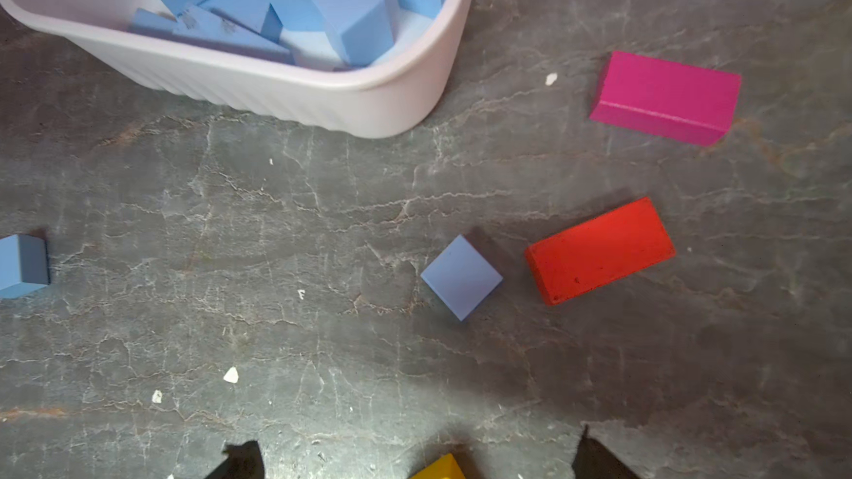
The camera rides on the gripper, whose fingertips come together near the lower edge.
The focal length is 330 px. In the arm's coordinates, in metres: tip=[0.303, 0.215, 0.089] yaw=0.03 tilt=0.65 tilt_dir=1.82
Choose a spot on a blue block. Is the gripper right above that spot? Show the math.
Blue block: pixel (461, 277)
Where the gripper would land: (440, 408)
Gap right in the picture ≈ 0.013 m
Gap up in the picture ≈ 0.062 m
Picture right, in the arm's axes = (cos(yaw), sin(yaw)) = (cos(0.03), sin(0.03)) = (1.000, 0.030)
Picture up, in the arm's axes = (-sin(yaw), cos(yaw)) = (-0.030, 1.000)
Move = gap right × picture right + gap up × picture up = 0.013 × (1.000, 0.030) + 0.062 × (-0.030, 1.000) = (0.011, 0.062) m
Target = tip + move = (0.303, 0.215) + (0.011, 0.062) = (0.314, 0.277) m
Distance to move = √(0.011² + 0.062²) = 0.063 m
Lined up (within 0.02 m)? 0.063 ≥ 0.02, so no
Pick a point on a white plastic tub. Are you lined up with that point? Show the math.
White plastic tub: pixel (373, 101)
Where the gripper would land: (440, 408)
Gap right in the picture ≈ -0.024 m
Gap up in the picture ≈ 0.130 m
Picture right, in the arm's axes = (cos(yaw), sin(yaw)) = (cos(0.03), sin(0.03)) = (1.000, 0.030)
Picture up, in the arm's axes = (-sin(yaw), cos(yaw)) = (-0.030, 1.000)
Move = gap right × picture right + gap up × picture up = -0.024 × (1.000, 0.030) + 0.130 × (-0.030, 1.000) = (-0.028, 0.129) m
Target = tip + move = (0.303, 0.215) + (-0.028, 0.129) = (0.275, 0.344) m
Distance to move = √((-0.028)² + 0.129²) = 0.132 m
Lined up (within 0.02 m)? 0.132 ≥ 0.02, so no
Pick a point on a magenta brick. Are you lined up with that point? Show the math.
Magenta brick: pixel (659, 97)
Where the gripper would land: (440, 408)
Gap right in the picture ≈ 0.111 m
Gap up in the picture ≈ 0.144 m
Picture right, in the arm's axes = (cos(yaw), sin(yaw)) = (cos(0.03), sin(0.03)) = (1.000, 0.030)
Picture up, in the arm's axes = (-sin(yaw), cos(yaw)) = (-0.030, 1.000)
Move = gap right × picture right + gap up × picture up = 0.111 × (1.000, 0.030) + 0.144 × (-0.030, 1.000) = (0.107, 0.147) m
Target = tip + move = (0.303, 0.215) + (0.107, 0.147) = (0.410, 0.362) m
Distance to move = √(0.107² + 0.147²) = 0.182 m
Lined up (within 0.02 m)? 0.182 ≥ 0.02, so no
